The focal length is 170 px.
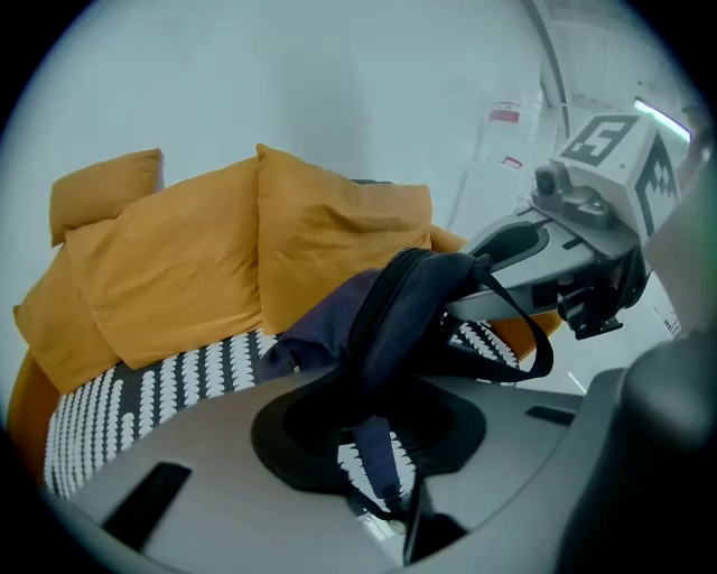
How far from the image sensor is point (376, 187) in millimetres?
374

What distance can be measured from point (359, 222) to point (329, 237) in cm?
6.7

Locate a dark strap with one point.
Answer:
(380, 454)

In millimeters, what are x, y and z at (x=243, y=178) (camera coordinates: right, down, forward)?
(-220, -201, 251)

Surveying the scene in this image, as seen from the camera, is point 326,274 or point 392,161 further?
point 392,161

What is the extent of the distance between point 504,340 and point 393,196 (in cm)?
50.6

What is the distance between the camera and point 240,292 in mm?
305

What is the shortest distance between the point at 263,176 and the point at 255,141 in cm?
20.4

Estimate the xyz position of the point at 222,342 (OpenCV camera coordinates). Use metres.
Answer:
(-0.316, 0.133, 0.314)

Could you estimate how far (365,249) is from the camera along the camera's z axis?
0.35 metres

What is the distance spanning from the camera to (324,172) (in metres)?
0.30

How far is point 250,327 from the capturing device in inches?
13.57

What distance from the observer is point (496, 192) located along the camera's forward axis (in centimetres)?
61.5

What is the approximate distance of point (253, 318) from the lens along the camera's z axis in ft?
1.12

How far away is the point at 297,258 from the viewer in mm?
294

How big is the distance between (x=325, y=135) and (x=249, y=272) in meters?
0.43

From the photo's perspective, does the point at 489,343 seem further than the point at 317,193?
Yes

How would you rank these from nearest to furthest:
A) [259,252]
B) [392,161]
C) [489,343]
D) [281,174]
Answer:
[281,174]
[259,252]
[489,343]
[392,161]
